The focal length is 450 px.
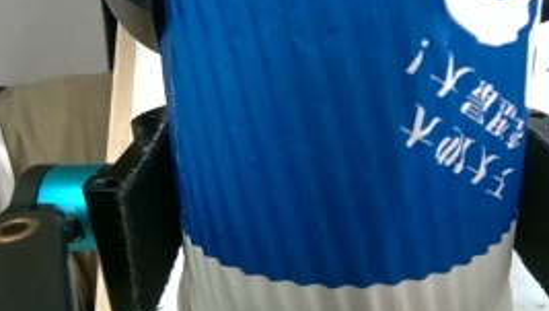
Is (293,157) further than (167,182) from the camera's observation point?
No

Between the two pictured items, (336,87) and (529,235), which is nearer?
(336,87)

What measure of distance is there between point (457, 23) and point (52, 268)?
0.066 meters

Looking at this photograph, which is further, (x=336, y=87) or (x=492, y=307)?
(x=492, y=307)

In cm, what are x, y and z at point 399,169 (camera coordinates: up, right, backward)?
(-0.2, 1.9, -6.5)

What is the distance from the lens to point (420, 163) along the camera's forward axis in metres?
0.066

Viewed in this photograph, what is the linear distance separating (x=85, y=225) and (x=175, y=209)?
0.018 metres

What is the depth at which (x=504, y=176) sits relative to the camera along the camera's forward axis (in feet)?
0.243

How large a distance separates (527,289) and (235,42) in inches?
8.48

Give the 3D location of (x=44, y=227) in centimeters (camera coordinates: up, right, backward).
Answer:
(-1.1, -3.6, -7.3)

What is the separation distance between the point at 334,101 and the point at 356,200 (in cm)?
1.6

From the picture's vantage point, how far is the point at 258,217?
0.071 m

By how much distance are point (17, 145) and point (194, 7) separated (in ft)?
1.120

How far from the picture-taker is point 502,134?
0.230 feet

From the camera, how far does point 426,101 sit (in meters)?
0.062

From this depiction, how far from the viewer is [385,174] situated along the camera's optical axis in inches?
2.57

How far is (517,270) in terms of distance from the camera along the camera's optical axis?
21.8 centimetres

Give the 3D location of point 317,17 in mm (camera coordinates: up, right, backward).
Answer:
(18, 6, -58)

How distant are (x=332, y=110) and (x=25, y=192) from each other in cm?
6.0

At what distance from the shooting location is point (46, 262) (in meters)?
0.065

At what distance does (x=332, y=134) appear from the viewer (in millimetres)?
64
